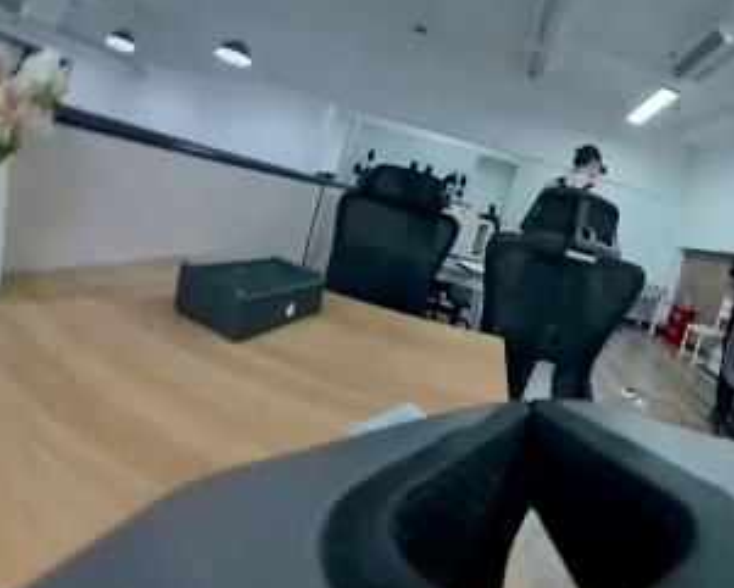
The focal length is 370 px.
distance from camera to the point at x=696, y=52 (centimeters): 161.2
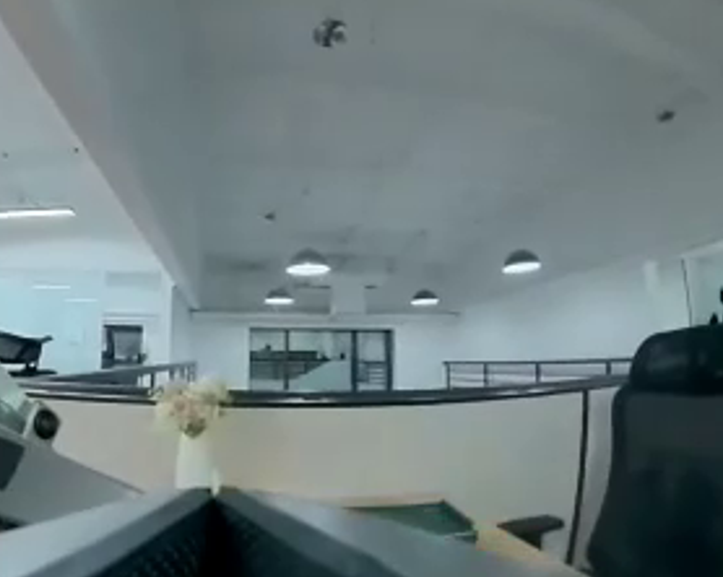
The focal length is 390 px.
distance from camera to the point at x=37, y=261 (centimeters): 428.8
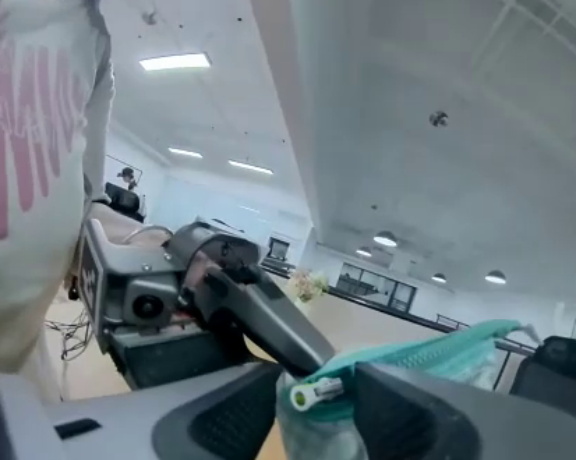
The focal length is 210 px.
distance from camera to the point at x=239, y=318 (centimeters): 13.0
